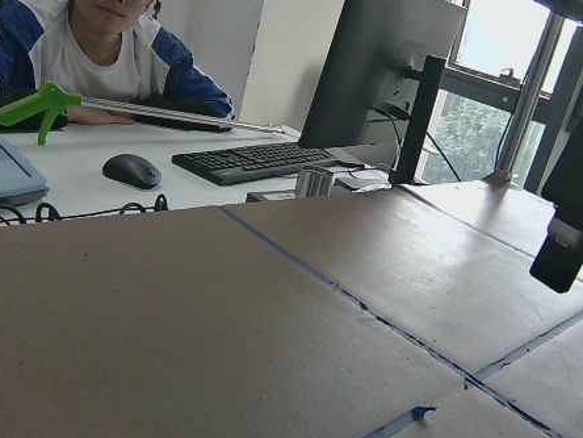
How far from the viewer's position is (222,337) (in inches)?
20.97

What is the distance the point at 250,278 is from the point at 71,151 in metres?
0.670

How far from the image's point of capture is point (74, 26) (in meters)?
1.322

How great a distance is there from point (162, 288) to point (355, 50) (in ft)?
2.008

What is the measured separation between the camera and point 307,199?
3.035ft

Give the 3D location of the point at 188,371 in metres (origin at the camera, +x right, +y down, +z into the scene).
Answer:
(-0.078, 0.116, 0.479)

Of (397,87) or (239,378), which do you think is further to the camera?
(397,87)

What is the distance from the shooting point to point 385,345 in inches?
22.77

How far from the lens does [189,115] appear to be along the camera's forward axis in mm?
1391

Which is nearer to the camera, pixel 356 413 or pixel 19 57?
pixel 356 413

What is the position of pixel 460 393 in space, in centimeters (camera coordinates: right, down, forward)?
(14.7, 15.2, 53.1)

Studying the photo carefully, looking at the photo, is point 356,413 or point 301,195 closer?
point 356,413

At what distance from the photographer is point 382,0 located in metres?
1.027

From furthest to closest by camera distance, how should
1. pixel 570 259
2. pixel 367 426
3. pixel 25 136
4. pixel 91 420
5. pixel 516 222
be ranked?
pixel 25 136 → pixel 516 222 → pixel 367 426 → pixel 91 420 → pixel 570 259

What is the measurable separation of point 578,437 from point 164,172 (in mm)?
879

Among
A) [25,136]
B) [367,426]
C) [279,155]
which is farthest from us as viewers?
[279,155]

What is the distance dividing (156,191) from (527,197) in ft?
2.497

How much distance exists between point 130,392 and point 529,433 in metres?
0.319

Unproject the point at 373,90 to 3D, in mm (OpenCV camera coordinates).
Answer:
(155, -243, 1137)

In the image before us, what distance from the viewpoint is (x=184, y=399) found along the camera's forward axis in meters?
0.449

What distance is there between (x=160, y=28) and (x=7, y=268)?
1.066m

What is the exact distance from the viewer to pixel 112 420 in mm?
415

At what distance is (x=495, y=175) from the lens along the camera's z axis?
4.336ft
